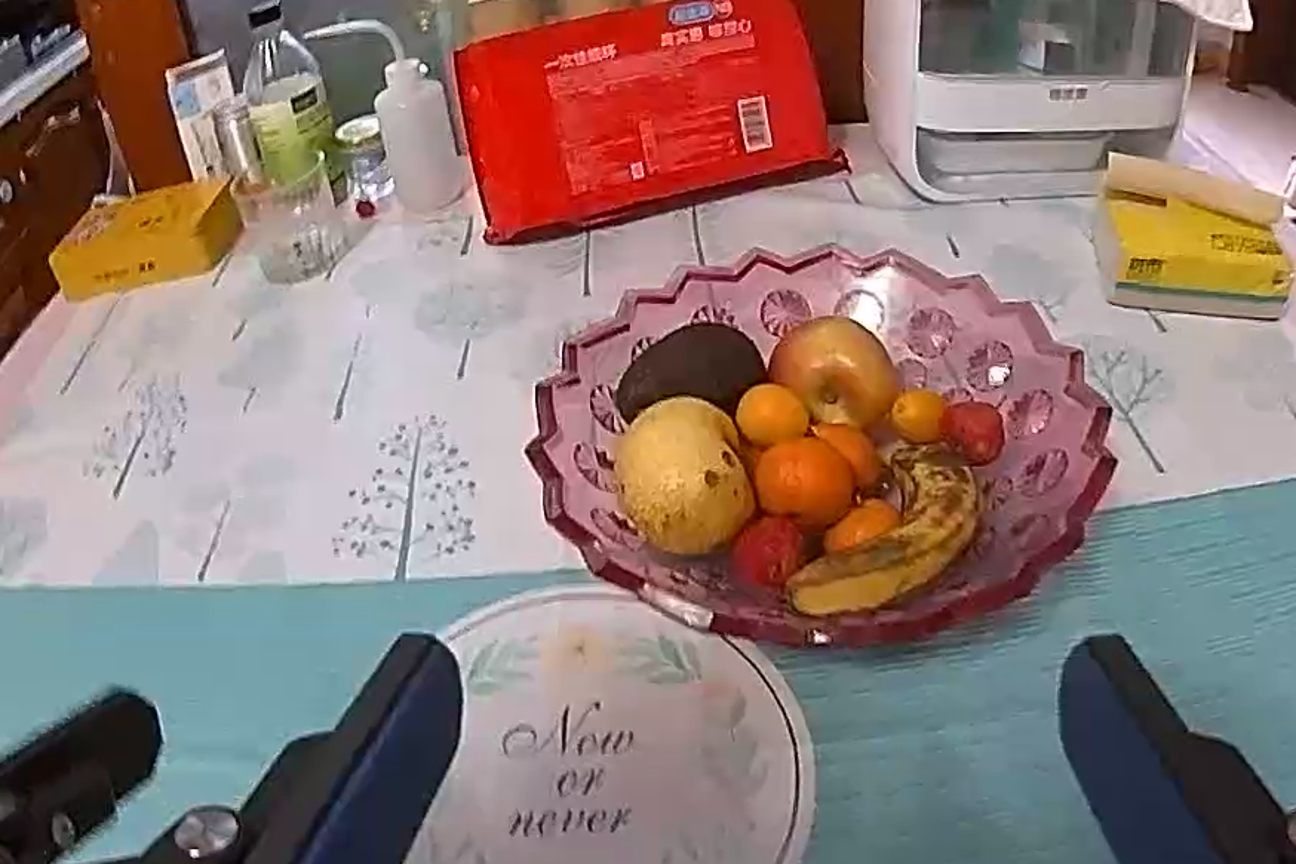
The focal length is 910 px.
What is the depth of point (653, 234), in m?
0.68
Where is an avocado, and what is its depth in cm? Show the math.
Position in the image: (688, 371)
Opposite edges: (620, 375), (763, 364)
Apparent size = √((763 − 620)² + (375 − 364)²) = 143 px
Real size ≈ 7.2 cm
Depth = focal length × real size / apparent size = 910 × 7.2 / 143 = 45.8 cm
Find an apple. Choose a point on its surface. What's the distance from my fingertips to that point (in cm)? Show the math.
Where the fingertips would meet: at (767, 649), depth ≈ 12.9 cm
Apple: at (835, 371), depth ≈ 45.4 cm
Forward = object depth − fingertip depth = 45.4 − 12.9 = 32.5 cm
Right of the fingertips ≈ 3.7 cm
Down from the fingertips ≈ -5.1 cm
Distance = √(forward² + right² + down²) = √(32.5² + 3.7² + (-5.1)²) = 33.1 cm
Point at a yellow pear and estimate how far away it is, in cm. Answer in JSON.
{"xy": [684, 477], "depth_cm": 38.1}
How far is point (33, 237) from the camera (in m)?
1.36
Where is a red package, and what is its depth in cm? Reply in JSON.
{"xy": [644, 126], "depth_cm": 65.9}
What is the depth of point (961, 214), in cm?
69.5
